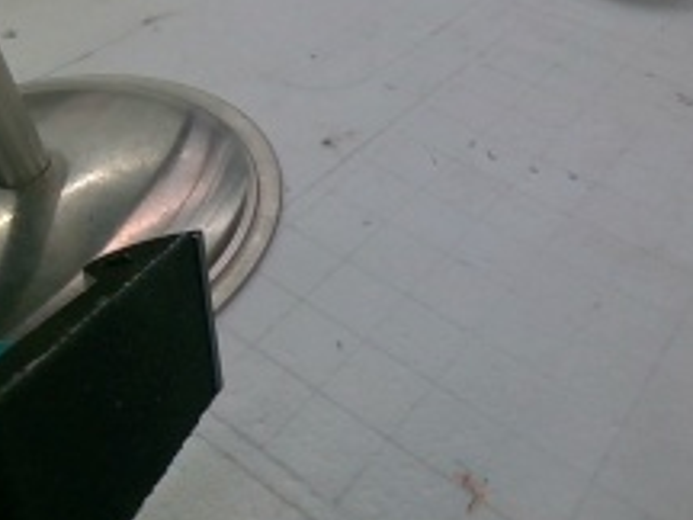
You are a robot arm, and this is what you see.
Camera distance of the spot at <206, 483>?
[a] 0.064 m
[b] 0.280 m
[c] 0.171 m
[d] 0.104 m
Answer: c
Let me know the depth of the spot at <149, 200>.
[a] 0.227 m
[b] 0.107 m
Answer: a
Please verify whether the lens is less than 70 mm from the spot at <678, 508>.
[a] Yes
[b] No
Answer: b
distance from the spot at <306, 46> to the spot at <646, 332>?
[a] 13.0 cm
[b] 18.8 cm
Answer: b
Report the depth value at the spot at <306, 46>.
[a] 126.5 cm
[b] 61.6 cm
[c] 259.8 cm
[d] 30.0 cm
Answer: d
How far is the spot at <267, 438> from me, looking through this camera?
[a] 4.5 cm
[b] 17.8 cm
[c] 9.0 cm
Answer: b
